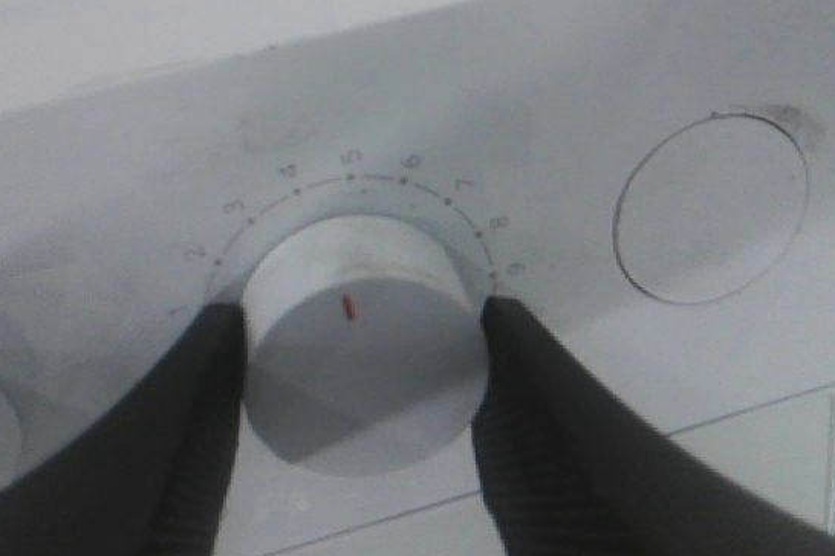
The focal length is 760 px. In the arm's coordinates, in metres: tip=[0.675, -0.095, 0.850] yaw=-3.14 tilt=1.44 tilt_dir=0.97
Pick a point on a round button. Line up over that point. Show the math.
Round button: pixel (710, 208)
Going straight down, the gripper lands at: (353, 363)
Gap right in the picture ≈ -0.011 m, ignoring height (the point only appears right of the landing spot because of the viewpoint)
Gap up in the picture ≈ 0.000 m
Picture right, in the arm's axes = (cos(yaw), sin(yaw)) = (cos(-3.14), sin(-3.14)) = (-1.000, -0.002)
Picture up, in the arm's axes = (-sin(yaw), cos(yaw)) = (0.002, -1.000)
Move = gap right × picture right + gap up × picture up = -0.011 × (-1.000, -0.002) + 0.000 × (0.002, -1.000) = (0.011, 0.000) m
Target = tip + move = (0.675, -0.095) + (0.011, 0.000) = (0.686, -0.095) m
Distance to move = √(0.011² + 0.000²) = 0.011 m
Lined up before the move (within 0.02 m)? 0.011 < 0.02, so yes
